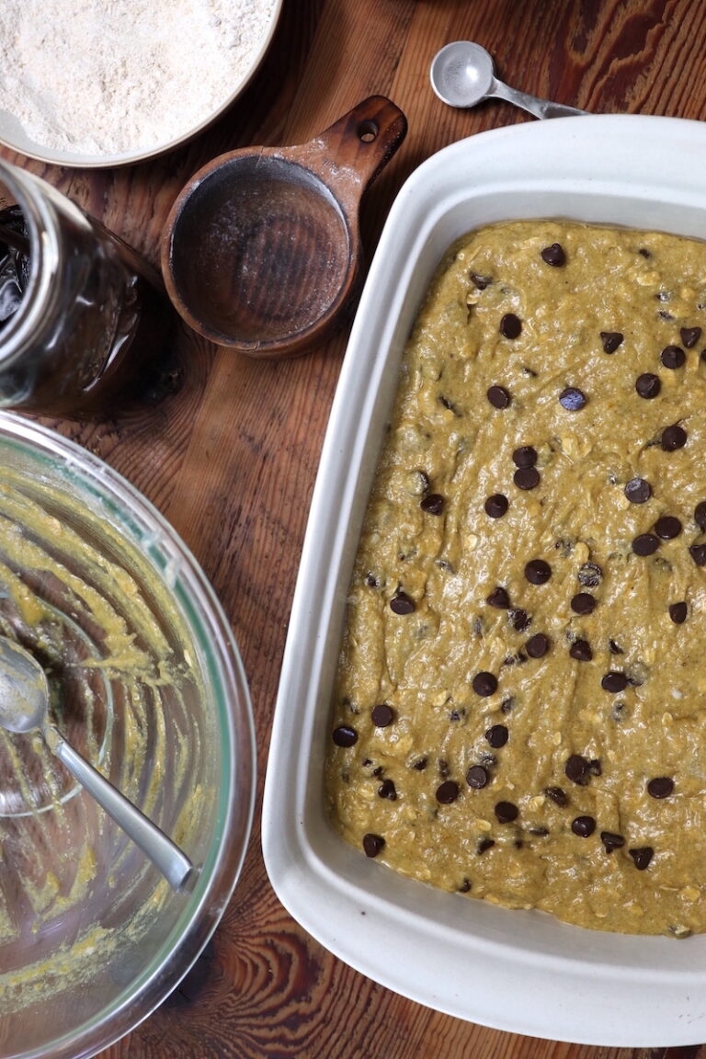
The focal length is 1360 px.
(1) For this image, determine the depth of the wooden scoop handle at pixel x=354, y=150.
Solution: About 0.577 m.
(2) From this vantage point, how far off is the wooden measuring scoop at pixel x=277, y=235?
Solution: About 0.606 m.
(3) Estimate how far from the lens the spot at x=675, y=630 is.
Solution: About 0.572 m.
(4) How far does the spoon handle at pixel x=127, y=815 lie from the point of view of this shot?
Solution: About 0.571 m.
